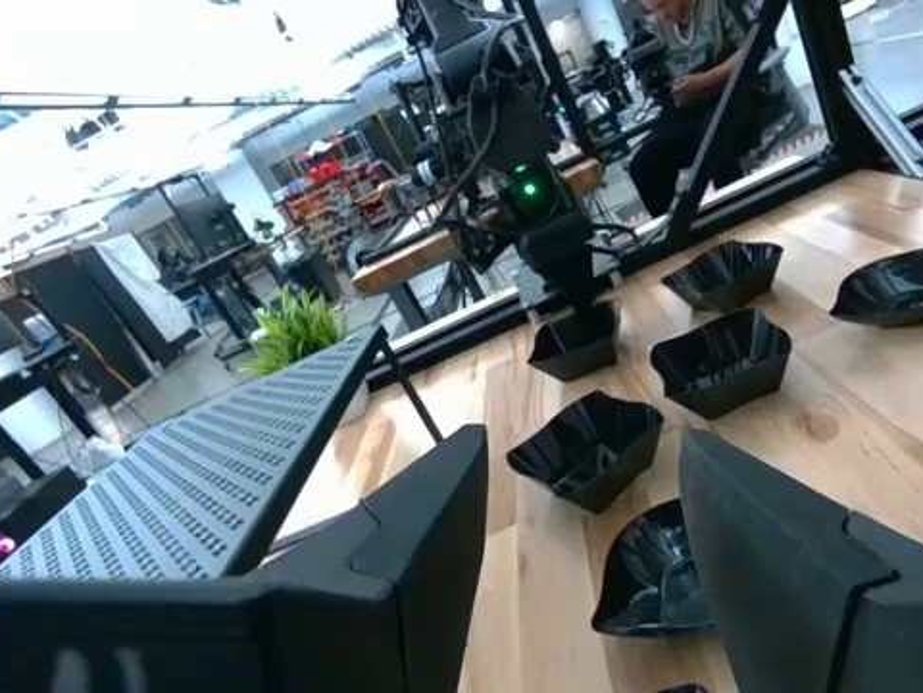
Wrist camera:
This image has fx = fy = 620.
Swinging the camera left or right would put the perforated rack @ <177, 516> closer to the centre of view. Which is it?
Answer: left
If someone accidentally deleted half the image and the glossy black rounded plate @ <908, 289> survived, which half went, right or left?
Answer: left
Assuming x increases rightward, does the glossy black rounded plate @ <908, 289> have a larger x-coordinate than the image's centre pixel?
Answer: yes
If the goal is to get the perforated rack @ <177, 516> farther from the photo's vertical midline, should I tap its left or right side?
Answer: right
